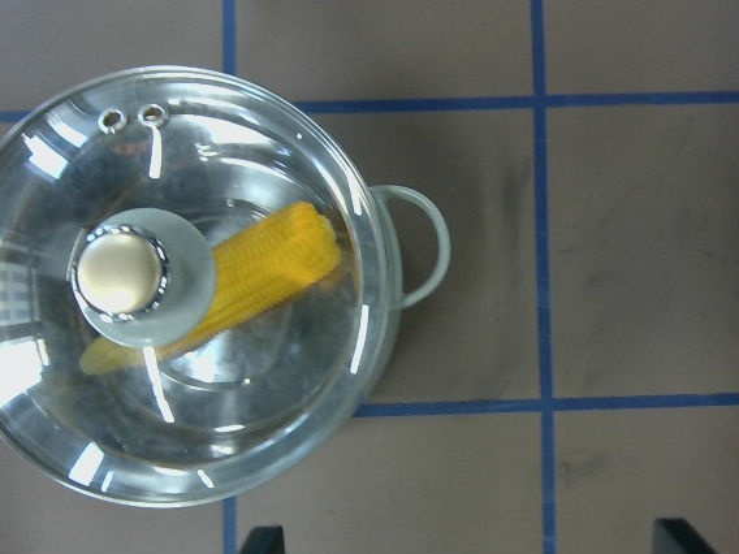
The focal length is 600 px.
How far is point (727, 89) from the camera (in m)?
0.466
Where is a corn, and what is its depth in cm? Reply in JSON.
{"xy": [279, 256], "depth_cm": 36.4}
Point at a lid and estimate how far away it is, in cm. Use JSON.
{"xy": [195, 276], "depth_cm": 28.7}
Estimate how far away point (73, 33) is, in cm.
45.8
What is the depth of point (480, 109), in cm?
46.2
